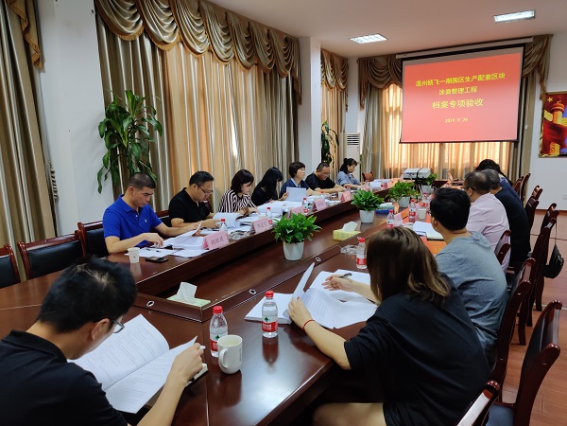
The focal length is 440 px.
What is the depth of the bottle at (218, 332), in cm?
161.8
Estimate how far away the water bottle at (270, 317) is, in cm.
177.2
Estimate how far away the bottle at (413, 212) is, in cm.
398.9
